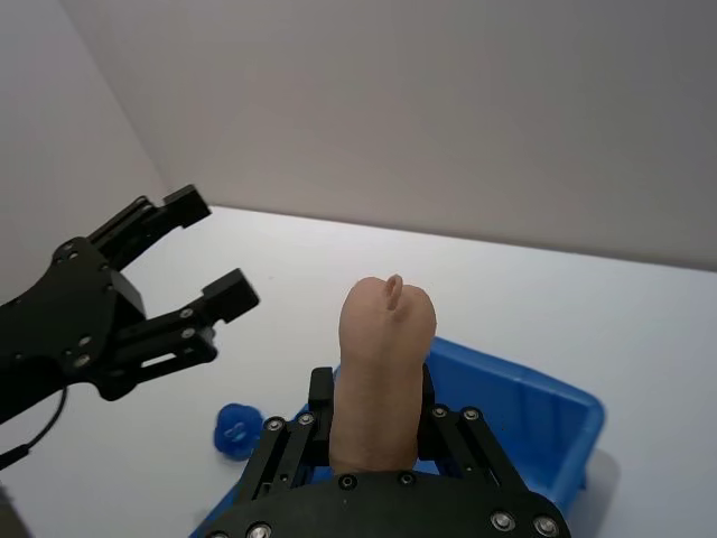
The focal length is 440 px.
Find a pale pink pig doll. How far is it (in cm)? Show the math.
Location: (387, 325)
Edge pixels: (341, 371), (421, 378)
Size in pixels = sqrt((421 - 341)**2 + (378 - 371)**2) = 80 px
Physical size ~ 2.6 cm
Depth = focal length * physical size / size in pixels = 440 * 2.6 / 80 = 14.3 cm
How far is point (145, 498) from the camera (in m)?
0.388
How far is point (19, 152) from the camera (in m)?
0.673
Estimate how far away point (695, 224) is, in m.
0.389
